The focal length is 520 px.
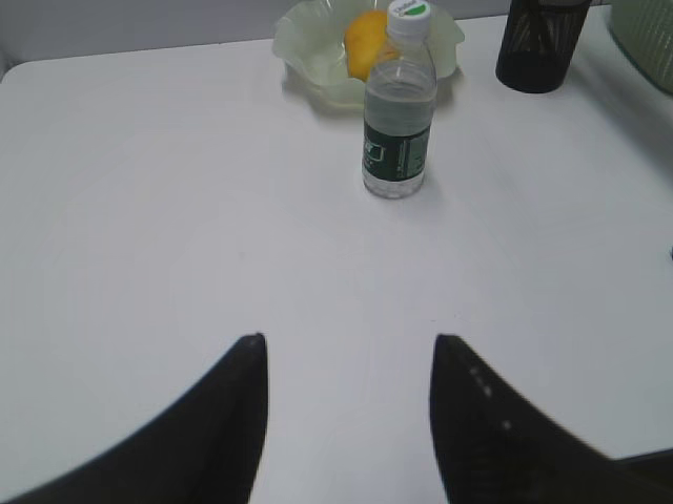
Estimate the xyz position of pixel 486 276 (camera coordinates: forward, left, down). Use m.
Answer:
(0.422, -0.122, 0.035)

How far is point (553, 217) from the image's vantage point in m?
0.463

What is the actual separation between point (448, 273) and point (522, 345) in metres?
0.079

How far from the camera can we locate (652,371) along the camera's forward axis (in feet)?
1.203

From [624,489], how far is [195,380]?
339mm

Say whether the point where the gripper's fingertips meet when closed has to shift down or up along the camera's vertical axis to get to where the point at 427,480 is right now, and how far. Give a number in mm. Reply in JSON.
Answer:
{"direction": "down", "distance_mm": 117}

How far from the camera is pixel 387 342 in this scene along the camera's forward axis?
38.3cm

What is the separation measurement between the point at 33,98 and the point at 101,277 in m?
0.295

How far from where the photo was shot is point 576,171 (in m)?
0.502

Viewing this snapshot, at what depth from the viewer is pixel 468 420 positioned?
0.090 metres

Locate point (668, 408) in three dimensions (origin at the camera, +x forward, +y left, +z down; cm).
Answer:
(34.9, -22.2, 11.8)

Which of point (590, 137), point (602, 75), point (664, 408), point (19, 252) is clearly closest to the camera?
point (664, 408)

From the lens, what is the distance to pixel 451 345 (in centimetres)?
11.0

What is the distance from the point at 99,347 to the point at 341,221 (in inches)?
8.57

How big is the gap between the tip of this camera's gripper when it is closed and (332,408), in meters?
0.246

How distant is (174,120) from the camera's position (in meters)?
0.562

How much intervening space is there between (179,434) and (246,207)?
1.331 ft

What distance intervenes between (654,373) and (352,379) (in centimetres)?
21.2

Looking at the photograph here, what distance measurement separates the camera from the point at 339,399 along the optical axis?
14.00 inches

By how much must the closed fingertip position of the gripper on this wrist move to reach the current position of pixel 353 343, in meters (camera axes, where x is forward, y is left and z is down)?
(0.263, -0.010, 0.047)

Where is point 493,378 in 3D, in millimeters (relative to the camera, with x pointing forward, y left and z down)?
(96, -29, 27)

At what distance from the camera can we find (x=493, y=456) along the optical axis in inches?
2.99

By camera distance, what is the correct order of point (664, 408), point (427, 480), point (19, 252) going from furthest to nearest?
point (19, 252) > point (664, 408) > point (427, 480)

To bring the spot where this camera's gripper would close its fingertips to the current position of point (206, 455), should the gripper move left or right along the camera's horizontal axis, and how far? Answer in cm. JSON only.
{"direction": "left", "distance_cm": 2.1}

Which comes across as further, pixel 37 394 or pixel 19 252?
pixel 19 252

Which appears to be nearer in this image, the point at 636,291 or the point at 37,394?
the point at 37,394

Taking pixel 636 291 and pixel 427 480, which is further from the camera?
pixel 636 291
